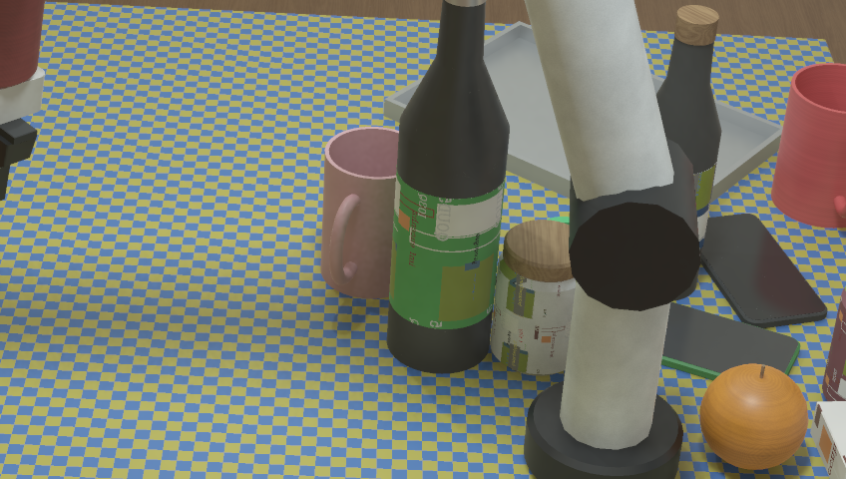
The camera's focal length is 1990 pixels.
| the spot at (588, 159) depth estimate | 4.0 feet |
| the mug located at (359, 211) observed depth | 4.8 feet |
| the jar located at (534, 298) depth value | 4.6 feet |
| depth to the spot at (446, 320) | 4.6 feet |
| the phone located at (757, 273) → the mug located at (359, 211) length | 1.1 feet |
| range to the phone located at (757, 273) | 5.1 feet |
| 3D dist the spot at (584, 478) to the jar located at (534, 298) | 0.5 feet |
| est. distance the spot at (672, 123) to the spot at (89, 437) | 1.6 feet |
